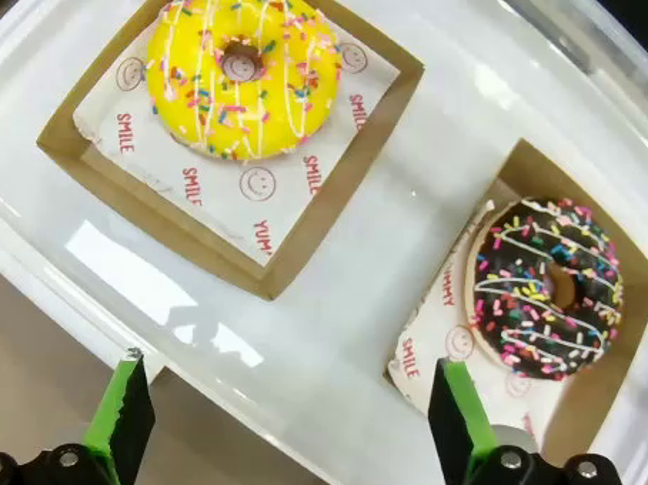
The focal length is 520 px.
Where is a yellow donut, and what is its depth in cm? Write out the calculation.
Location: (243, 60)
Opposite edges: (146, 69), (338, 69)
Apparent size = 338 − 146 = 192 px
Physical size ≈ 9.0 cm
Depth = focal length × physical size / apparent size = 520 × 9.0 / 192 = 24.4 cm
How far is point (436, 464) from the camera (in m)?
0.241
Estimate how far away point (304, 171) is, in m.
0.250
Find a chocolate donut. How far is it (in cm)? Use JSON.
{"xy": [544, 284], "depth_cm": 22.3}
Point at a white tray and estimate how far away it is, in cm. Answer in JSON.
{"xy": [294, 364], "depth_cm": 24.0}
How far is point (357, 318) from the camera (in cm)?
24.8
